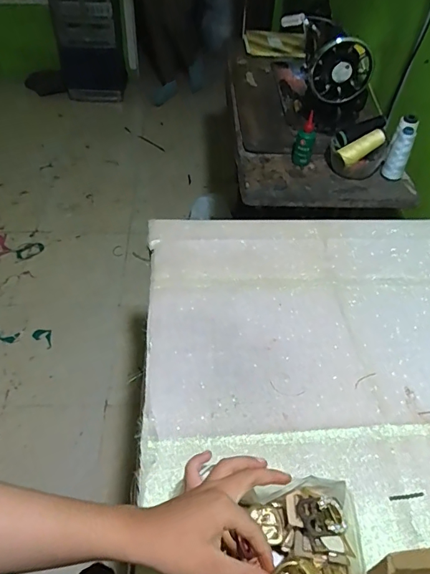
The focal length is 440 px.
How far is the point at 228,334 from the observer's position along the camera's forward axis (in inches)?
27.07

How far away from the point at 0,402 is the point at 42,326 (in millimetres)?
301

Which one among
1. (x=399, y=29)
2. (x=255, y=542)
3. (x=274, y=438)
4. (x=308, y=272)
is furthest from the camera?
(x=399, y=29)

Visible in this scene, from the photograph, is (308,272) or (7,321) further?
(7,321)

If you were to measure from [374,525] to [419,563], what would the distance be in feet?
0.364

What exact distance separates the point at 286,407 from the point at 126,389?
0.905m

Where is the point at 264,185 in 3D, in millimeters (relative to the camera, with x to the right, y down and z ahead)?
(106, -217, 938)

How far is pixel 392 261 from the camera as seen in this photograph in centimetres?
78.7

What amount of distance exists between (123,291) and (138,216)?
0.523 meters

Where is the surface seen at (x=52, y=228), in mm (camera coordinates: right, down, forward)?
(-690, -250, 1861)

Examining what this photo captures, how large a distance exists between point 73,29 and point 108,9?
0.231 meters

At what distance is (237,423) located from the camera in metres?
0.588

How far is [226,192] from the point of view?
175.7 cm

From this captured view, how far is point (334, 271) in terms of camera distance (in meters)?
0.778

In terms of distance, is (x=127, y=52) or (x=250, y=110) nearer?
(x=250, y=110)

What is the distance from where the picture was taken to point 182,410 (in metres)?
0.595

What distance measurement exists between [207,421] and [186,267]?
287mm

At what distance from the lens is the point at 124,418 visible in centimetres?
136.8

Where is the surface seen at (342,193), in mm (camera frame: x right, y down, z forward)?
(272, -200, 935)

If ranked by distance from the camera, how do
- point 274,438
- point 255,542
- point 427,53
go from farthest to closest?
point 427,53, point 274,438, point 255,542

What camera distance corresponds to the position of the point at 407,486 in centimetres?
54.1

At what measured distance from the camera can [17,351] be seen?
58.99 inches

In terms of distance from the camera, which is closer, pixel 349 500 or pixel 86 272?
pixel 349 500
